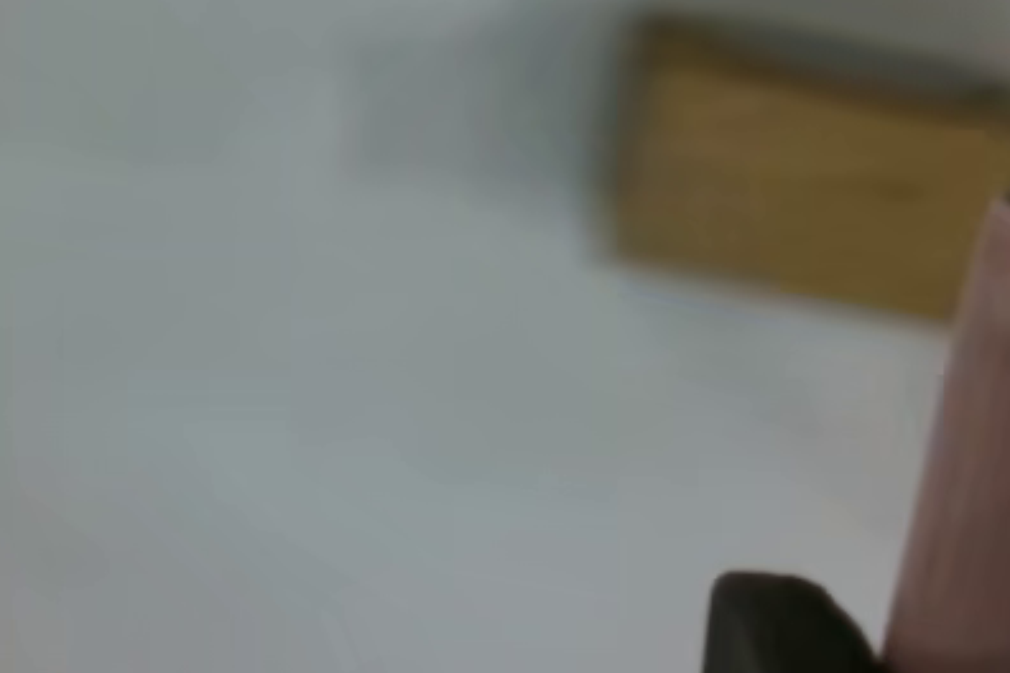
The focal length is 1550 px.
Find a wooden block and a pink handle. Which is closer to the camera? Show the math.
Wooden block: at (768, 174), depth ≈ 20.5 cm
Pink handle: at (990, 559), depth ≈ 10.8 cm
Comparison: 10.8 < 20.5
Closer to the camera: pink handle
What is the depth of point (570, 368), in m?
0.249
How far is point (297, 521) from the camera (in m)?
0.267
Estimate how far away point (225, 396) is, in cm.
25.9
